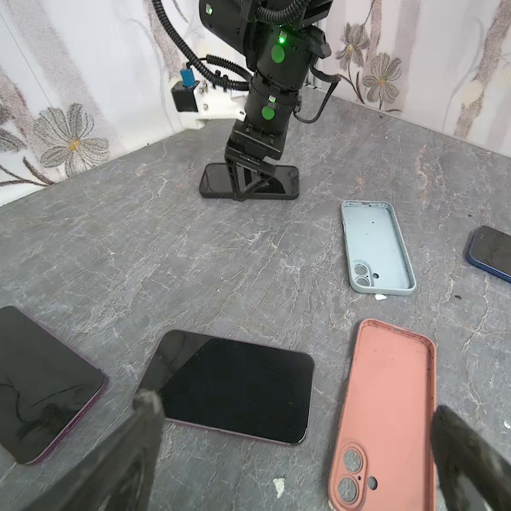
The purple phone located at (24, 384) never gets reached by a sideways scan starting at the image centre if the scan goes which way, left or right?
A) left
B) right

B

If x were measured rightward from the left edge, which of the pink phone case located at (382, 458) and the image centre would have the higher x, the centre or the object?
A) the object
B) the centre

A

